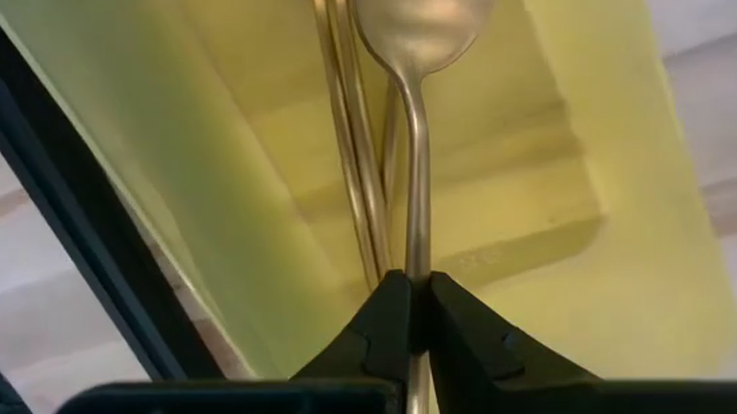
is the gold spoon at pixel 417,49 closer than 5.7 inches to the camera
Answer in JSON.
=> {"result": true}
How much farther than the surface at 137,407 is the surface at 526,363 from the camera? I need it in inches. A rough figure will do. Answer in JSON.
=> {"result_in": 1}
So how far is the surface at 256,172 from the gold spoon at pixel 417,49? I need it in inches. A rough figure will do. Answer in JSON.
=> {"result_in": 4}
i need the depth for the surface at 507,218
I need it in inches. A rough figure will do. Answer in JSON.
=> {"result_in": 7}
